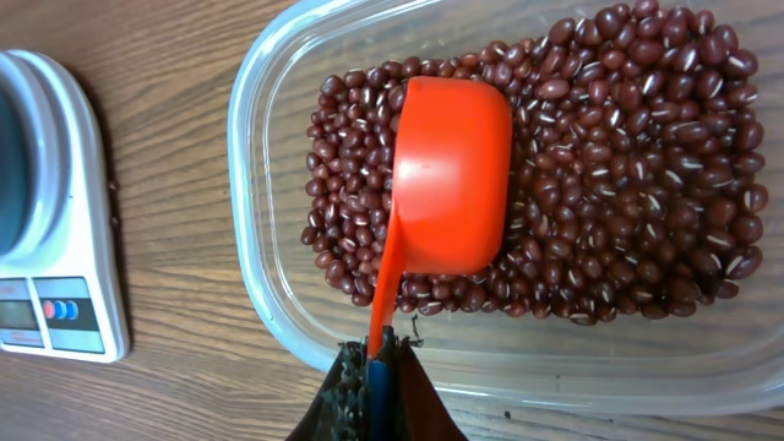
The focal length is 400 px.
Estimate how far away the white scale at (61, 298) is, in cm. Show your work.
True span ~ 20.1 cm
Edge pixels: (64, 70), (64, 357)
Span in pixels = 357 - 70 = 287 px
Depth = focal length * true span / span in pixels = 400 * 20.1 / 287 = 28.0 cm
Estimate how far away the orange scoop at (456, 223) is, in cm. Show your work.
True span ~ 3.2 cm
Edge pixels: (389, 214), (501, 230)
Span in pixels = sqrt((501 - 389)**2 + (230 - 214)**2) = 113 px
Depth = focal length * true span / span in pixels = 400 * 3.2 / 113 = 11.3 cm
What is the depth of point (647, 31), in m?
0.11
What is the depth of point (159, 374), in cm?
26.7
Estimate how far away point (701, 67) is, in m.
0.10
